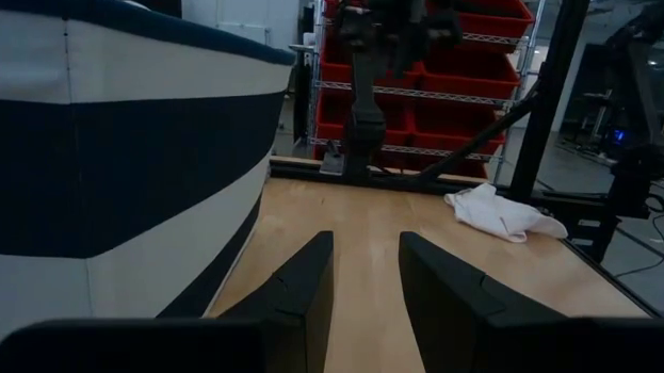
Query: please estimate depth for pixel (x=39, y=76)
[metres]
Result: About 0.114 meters.
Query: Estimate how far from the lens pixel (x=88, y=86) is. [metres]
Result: About 0.120 meters.
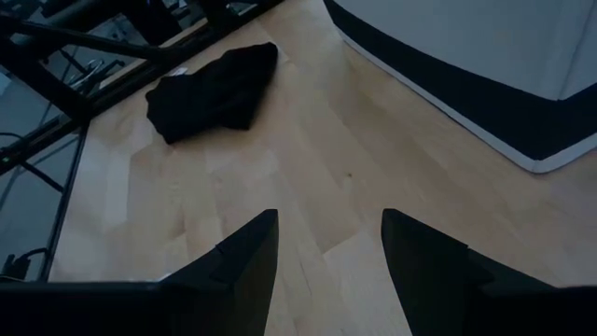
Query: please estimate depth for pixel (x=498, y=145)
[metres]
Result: About 0.244 meters.
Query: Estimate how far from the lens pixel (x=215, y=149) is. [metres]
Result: About 0.417 meters.
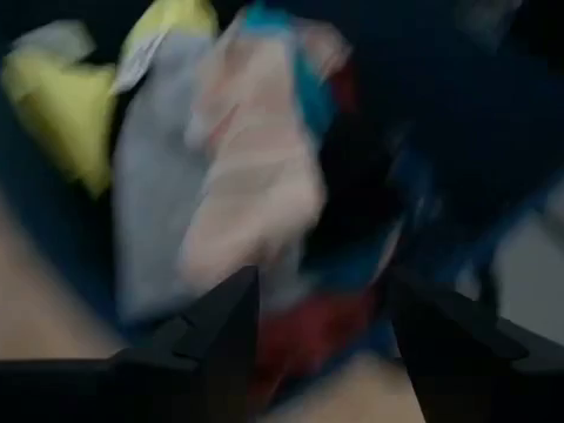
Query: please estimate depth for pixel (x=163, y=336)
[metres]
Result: About 0.065 meters.
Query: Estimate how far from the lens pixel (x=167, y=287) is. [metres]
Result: About 0.212 meters.
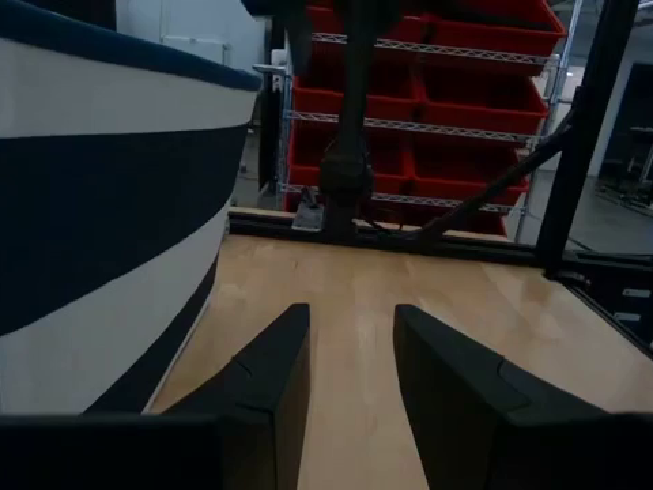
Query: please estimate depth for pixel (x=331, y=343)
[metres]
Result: About 0.451 meters.
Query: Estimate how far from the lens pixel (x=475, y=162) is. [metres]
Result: About 2.271 meters.
